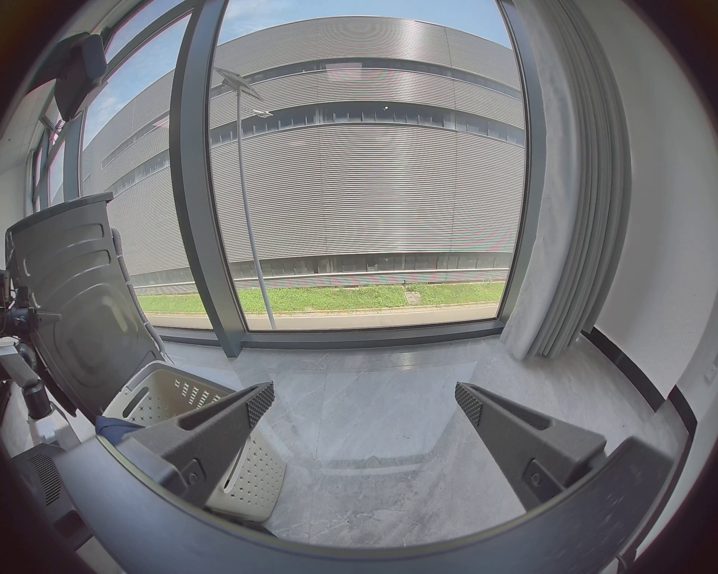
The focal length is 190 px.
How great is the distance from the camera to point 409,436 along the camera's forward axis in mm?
518

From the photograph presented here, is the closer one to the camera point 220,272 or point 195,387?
point 195,387

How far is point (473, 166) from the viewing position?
26.10 inches

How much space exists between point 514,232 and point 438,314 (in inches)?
22.58

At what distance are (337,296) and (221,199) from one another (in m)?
0.68

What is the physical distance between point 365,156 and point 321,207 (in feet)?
0.86

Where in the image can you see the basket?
(172, 392)

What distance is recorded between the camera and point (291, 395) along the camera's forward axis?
0.67m

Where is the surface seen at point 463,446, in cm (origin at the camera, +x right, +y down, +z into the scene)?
(32.4, 50.0, 45.8)

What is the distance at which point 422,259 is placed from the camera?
84.1 centimetres

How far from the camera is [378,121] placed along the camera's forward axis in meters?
0.59

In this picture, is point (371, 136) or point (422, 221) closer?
point (371, 136)

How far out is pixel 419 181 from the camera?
696mm

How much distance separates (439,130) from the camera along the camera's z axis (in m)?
0.60

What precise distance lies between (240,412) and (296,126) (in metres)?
0.86

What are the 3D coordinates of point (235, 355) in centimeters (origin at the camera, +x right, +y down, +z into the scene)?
(-61.2, 33.9, 83.1)

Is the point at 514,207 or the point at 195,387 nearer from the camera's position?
the point at 195,387

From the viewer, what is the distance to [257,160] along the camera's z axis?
0.63m
